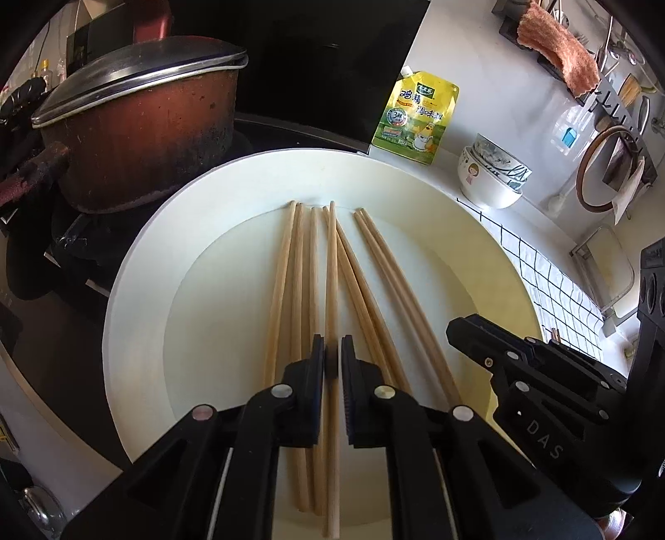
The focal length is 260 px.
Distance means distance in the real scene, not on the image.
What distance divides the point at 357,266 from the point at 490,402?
6.40 inches

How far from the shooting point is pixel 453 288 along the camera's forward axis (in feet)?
0.733

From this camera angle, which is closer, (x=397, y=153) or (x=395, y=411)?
(x=395, y=411)

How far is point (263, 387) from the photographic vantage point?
133mm

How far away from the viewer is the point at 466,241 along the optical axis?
0.213 meters

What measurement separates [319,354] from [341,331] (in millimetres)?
64

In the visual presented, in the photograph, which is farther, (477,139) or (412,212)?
(477,139)

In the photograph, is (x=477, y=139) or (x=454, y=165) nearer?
(x=477, y=139)

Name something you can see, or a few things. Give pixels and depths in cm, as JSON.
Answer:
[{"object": "large cream plate", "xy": [138, 257], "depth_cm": 10.5}, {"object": "brown lidded pot", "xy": [138, 137], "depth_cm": 9.9}, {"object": "chopstick", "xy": [331, 269], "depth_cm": 19.0}]

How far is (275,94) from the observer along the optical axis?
0.329 meters

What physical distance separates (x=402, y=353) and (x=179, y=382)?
14.9 cm

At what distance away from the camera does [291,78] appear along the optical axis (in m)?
0.304

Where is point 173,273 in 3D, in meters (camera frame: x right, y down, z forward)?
(-0.104, -0.003, 0.145)

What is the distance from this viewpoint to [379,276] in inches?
8.03

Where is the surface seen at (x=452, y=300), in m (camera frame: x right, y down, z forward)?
(0.111, 0.020, 0.215)

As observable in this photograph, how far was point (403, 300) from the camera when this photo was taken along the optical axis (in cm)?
19.4

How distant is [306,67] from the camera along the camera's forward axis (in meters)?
0.287

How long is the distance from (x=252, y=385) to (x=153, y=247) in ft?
0.323
